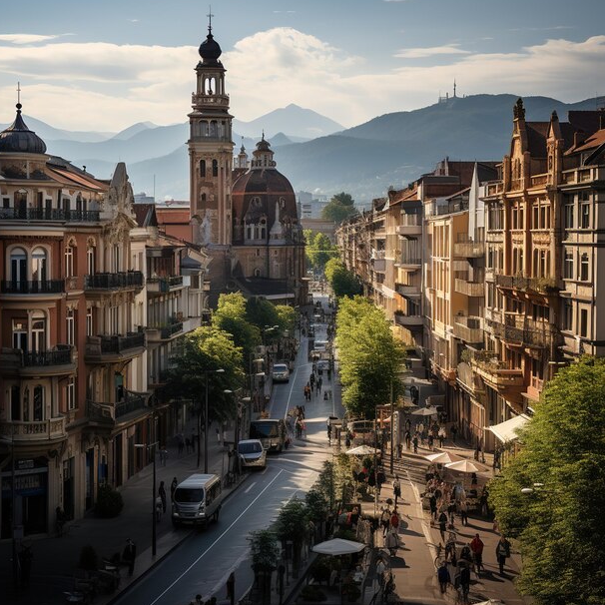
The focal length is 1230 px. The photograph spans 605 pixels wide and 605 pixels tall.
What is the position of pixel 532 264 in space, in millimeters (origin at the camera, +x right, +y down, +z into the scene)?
(12124, -2025, 64808)

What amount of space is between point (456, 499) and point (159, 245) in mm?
29816

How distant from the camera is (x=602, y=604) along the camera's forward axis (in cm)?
3477

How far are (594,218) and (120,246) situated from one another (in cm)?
2454

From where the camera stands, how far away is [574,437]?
39386 mm

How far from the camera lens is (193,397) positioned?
255 feet

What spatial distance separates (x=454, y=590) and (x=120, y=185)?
28978 millimetres

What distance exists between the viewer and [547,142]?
202ft

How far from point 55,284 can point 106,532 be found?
11.2m

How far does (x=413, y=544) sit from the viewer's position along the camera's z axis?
52588mm

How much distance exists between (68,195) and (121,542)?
16.5m

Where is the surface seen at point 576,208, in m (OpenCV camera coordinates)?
(12.73, -4.38, 57.11)

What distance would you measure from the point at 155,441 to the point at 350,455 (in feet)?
62.9

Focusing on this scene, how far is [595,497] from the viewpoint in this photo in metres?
37.4

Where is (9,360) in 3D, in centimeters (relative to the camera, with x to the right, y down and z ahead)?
(-1252, 250, 5257)

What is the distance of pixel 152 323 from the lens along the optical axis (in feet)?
254

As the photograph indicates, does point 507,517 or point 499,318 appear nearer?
point 507,517

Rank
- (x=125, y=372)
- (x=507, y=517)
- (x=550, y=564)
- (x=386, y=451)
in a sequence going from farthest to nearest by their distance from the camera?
(x=386, y=451) → (x=125, y=372) → (x=507, y=517) → (x=550, y=564)

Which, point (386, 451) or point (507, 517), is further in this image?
point (386, 451)

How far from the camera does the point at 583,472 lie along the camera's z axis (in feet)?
124

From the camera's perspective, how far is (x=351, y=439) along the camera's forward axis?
79.5m

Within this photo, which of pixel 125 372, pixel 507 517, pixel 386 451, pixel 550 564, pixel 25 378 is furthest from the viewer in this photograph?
pixel 386 451

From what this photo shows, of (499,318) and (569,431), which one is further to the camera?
(499,318)
